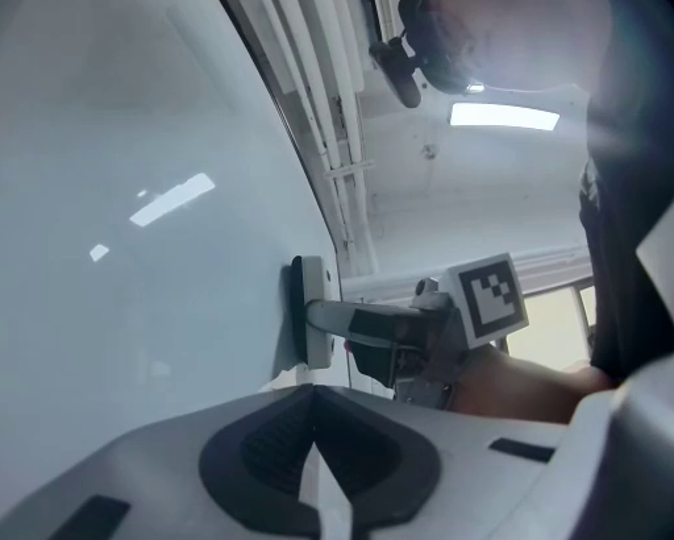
Q1. Which of point (x=152, y=146) and the eraser at (x=313, y=278) is at the greater distance from the camera?
A1. The eraser at (x=313, y=278).

Q2. Which is the far one, point (x=462, y=194) or point (x=307, y=203)?
A2. Point (x=462, y=194).

Q3. How far is the eraser at (x=313, y=278) located from point (x=462, y=194)? (Unit: meters) Round it.
A3. About 3.48 m.

Q4. How far away from the viewer does point (x=279, y=174) sit? (Unit: meters) Round it.
A4. About 0.24 m.

